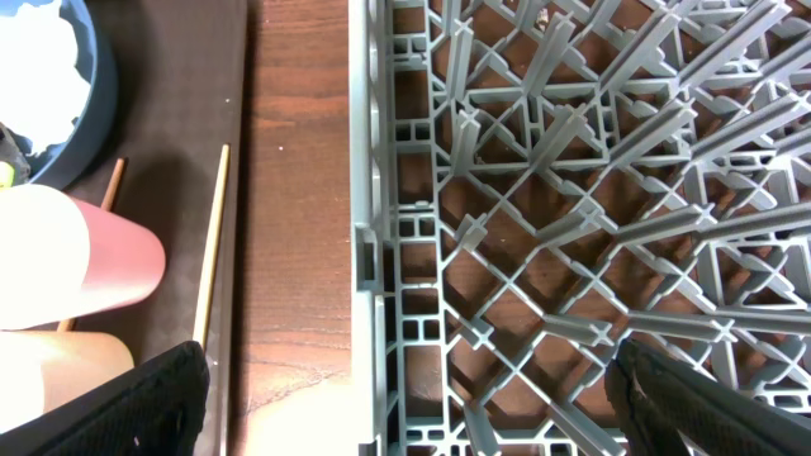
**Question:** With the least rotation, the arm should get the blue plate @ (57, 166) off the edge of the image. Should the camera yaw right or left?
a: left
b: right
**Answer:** b

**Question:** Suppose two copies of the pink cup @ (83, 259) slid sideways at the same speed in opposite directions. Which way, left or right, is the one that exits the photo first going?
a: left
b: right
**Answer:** a

